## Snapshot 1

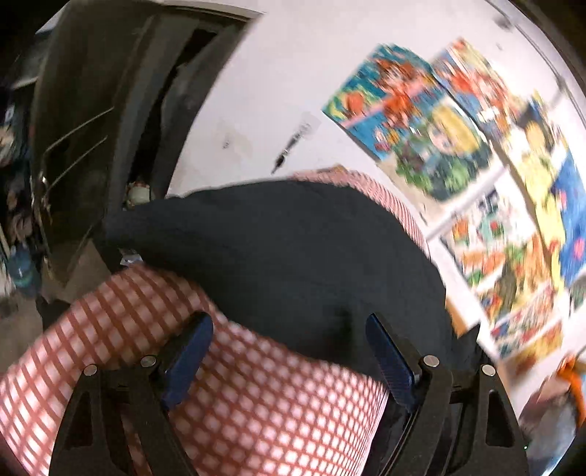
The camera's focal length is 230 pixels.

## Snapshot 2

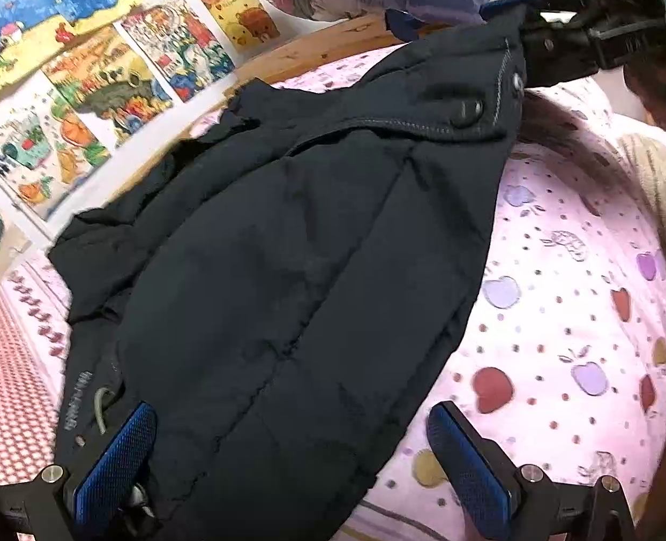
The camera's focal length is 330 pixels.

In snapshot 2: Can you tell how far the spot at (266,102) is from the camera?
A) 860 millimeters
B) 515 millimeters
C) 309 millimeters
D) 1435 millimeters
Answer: B
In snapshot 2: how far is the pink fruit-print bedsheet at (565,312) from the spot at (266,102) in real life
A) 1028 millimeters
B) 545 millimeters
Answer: B
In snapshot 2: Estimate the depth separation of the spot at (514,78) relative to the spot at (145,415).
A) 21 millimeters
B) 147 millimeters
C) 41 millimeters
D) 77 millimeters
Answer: C
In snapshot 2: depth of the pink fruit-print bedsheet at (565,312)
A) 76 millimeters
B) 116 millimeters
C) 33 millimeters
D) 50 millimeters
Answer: B
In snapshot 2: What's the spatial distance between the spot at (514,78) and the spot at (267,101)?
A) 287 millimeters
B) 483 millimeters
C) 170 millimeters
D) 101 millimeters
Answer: B
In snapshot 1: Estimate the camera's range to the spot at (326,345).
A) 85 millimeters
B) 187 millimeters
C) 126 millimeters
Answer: C
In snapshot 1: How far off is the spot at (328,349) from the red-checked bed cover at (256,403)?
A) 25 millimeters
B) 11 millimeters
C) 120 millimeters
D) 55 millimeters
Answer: D
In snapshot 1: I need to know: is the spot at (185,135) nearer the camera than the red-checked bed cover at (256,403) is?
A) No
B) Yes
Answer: A
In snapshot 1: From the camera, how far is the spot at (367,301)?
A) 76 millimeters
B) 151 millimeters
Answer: B
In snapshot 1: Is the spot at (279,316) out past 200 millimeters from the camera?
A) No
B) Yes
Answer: A
